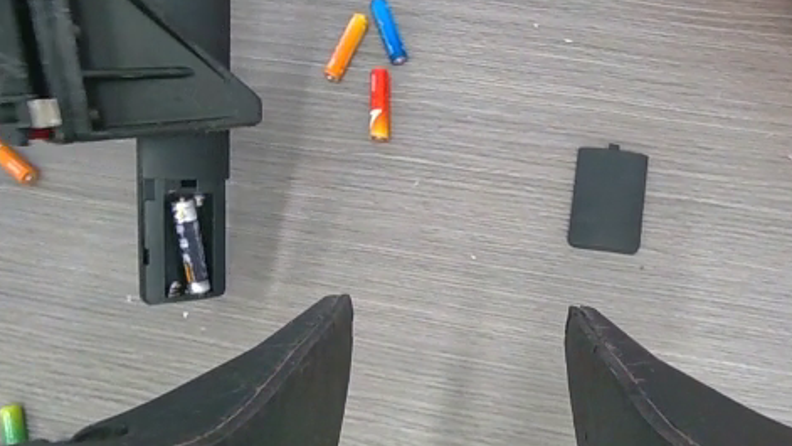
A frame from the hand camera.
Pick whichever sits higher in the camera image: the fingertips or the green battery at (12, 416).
the fingertips
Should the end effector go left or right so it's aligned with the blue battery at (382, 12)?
left
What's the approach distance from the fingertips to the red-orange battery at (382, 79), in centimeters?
23.0 cm
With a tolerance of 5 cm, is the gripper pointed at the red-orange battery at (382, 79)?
no
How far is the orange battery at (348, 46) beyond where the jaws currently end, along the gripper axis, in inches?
9.9 in
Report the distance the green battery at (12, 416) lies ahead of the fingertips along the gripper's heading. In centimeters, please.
6.5 cm
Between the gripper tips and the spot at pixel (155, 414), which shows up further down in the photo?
the spot at pixel (155, 414)
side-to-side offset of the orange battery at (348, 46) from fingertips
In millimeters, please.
left 68 mm
